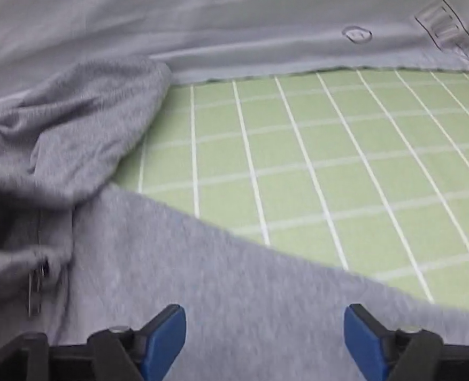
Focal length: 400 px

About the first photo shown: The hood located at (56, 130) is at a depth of 30.1 centimeters.
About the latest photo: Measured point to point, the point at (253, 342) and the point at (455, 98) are 27.9 centimeters apart.
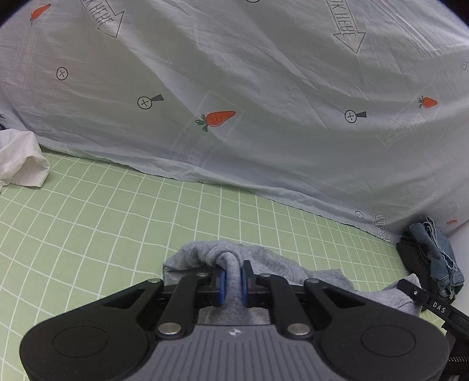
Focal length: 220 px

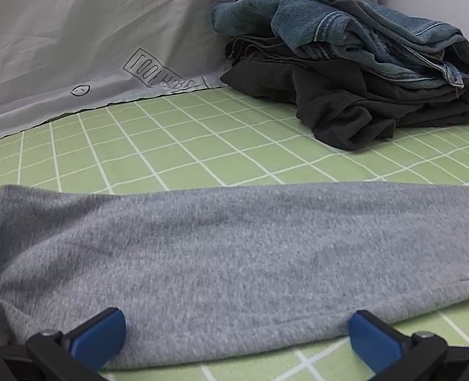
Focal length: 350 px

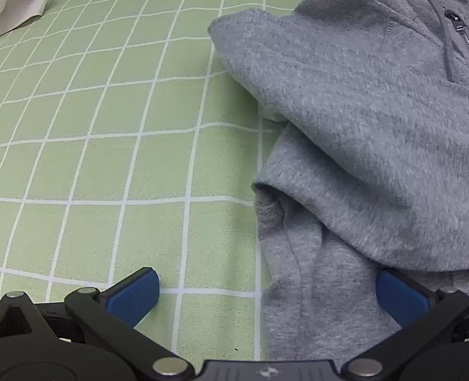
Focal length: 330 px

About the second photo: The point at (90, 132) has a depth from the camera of 35.0 centimeters.
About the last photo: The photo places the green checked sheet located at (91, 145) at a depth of 19.7 centimeters.
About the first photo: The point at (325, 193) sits 24.0 centimeters from the camera.
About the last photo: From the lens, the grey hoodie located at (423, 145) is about 13.6 centimeters away.
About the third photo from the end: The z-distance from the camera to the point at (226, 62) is 29.4 centimeters.
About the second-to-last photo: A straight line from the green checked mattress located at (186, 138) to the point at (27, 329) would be 23.4 centimeters long.
